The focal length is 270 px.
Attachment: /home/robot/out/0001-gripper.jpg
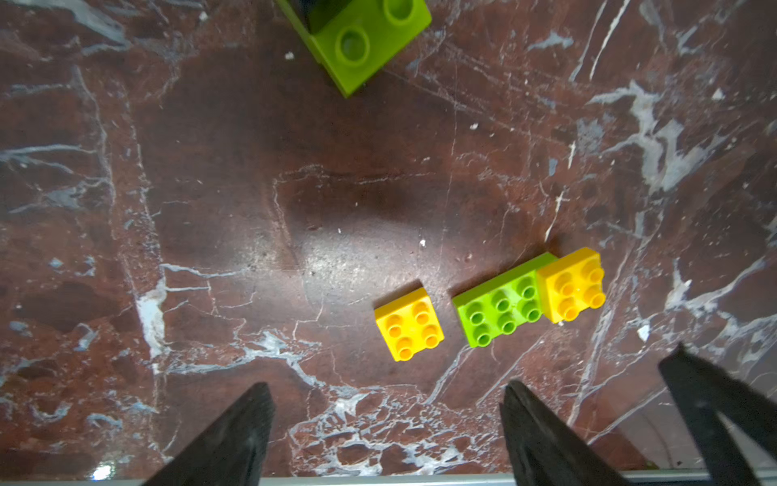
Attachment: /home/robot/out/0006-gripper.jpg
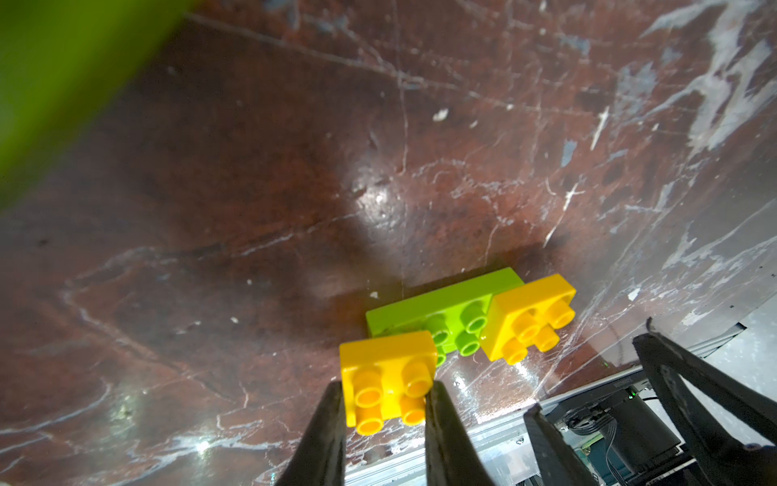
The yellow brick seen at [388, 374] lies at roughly 8.6 cm from the camera.
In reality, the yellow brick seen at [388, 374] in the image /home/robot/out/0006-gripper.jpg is 2.8 cm wide.
